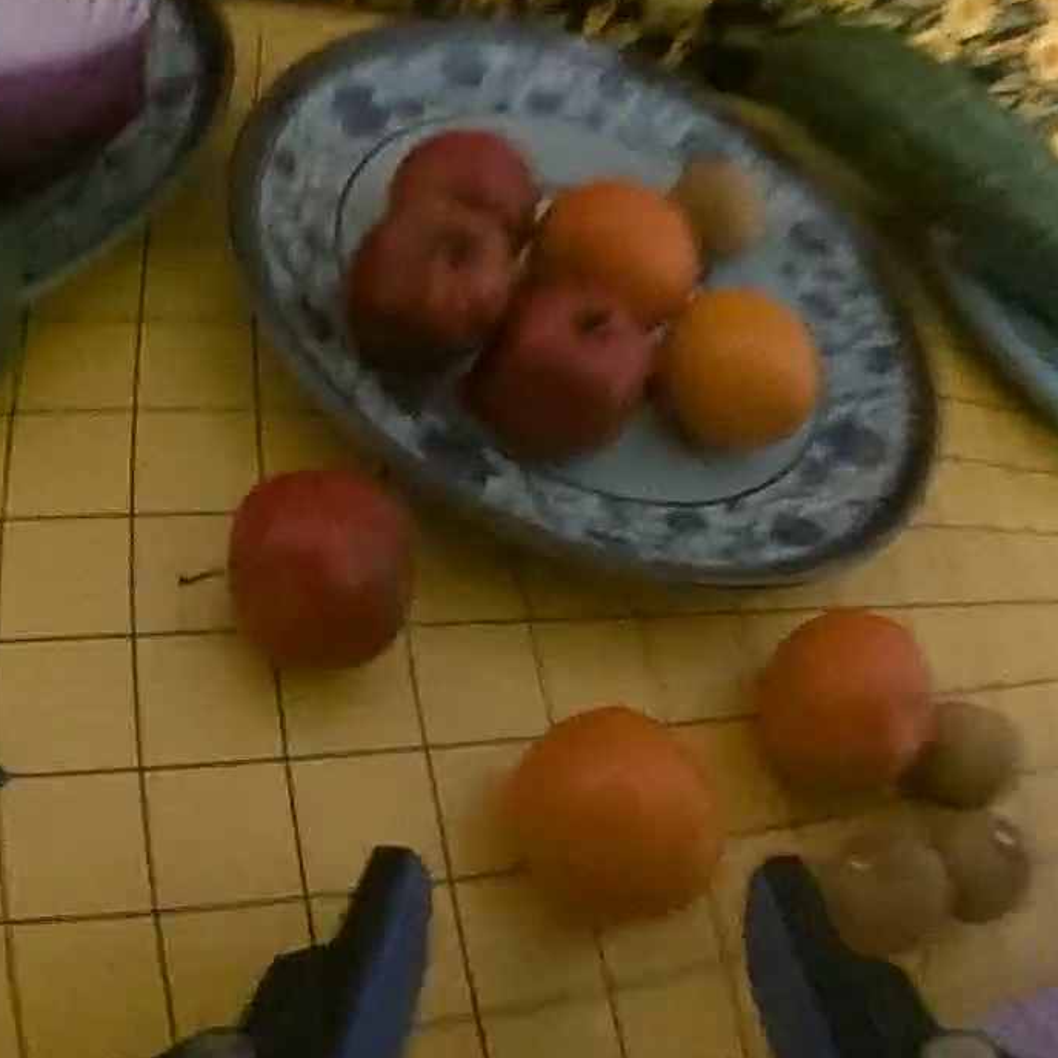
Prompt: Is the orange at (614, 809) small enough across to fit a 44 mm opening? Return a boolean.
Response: true

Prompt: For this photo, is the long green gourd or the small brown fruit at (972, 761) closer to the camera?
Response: the small brown fruit

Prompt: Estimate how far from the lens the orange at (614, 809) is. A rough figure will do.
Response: 136 mm

